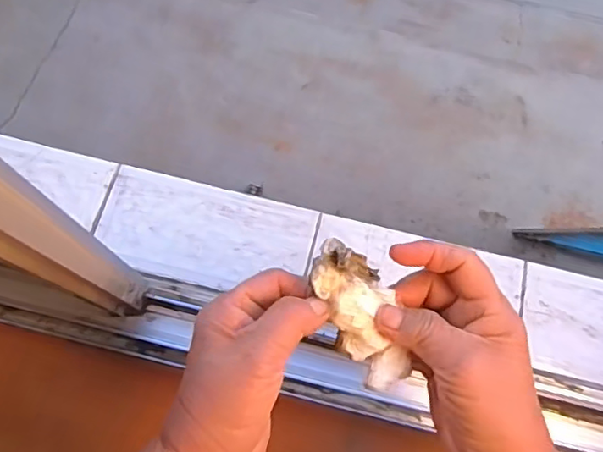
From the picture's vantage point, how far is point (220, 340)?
0.995 feet

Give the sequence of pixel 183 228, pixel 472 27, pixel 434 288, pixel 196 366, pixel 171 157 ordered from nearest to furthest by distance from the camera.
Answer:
1. pixel 196 366
2. pixel 434 288
3. pixel 183 228
4. pixel 171 157
5. pixel 472 27

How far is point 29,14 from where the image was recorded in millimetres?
1542

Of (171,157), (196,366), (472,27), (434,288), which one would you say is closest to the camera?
(196,366)

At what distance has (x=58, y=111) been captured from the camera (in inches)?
58.12

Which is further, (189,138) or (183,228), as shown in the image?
(189,138)

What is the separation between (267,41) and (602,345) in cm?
124.6

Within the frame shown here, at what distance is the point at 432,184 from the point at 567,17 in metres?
0.970

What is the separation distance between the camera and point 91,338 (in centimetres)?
47.2

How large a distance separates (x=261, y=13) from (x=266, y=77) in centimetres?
19.7

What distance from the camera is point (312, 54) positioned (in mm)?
1570

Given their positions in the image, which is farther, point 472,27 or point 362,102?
point 472,27

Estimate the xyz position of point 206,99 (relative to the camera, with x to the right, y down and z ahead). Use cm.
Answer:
(-24.7, -32.8, 148.3)

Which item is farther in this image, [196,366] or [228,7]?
[228,7]

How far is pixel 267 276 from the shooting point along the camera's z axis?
0.338 metres

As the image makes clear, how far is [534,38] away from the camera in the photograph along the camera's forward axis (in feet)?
6.369

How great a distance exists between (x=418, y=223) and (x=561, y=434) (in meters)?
0.973

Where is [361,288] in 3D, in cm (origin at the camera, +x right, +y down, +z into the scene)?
(3.5, 3.6, 33.5)

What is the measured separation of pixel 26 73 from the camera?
147.7cm

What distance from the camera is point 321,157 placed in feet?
4.777

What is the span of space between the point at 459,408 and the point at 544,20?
196.8 centimetres

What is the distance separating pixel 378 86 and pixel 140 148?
644 millimetres

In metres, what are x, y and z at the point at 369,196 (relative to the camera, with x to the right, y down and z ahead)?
(0.168, -0.072, 1.412)
